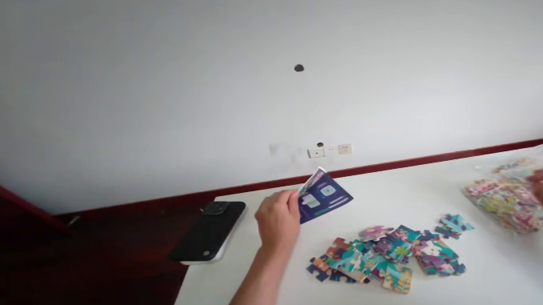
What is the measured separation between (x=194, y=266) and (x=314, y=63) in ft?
4.106

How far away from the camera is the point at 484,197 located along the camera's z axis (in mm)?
397

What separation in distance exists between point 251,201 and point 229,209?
0.223 feet

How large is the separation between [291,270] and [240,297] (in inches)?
4.02

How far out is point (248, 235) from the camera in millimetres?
553

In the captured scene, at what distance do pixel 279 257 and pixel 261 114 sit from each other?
122.1 cm

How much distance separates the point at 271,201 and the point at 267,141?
3.571ft

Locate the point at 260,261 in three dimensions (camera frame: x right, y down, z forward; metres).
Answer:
(-0.015, 0.230, 0.409)

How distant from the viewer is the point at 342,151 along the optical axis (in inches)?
57.97

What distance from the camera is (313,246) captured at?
0.452 m

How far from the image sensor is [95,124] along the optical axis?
2.598 metres

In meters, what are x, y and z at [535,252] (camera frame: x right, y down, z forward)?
(0.424, 0.219, 0.288)

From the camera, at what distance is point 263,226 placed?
45.0 cm

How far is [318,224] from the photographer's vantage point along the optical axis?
0.509 meters

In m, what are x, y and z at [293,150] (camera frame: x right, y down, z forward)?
(0.141, -0.016, 1.519)

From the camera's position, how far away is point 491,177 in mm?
424

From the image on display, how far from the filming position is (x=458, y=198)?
1.444 feet

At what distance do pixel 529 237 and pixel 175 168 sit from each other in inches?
81.73
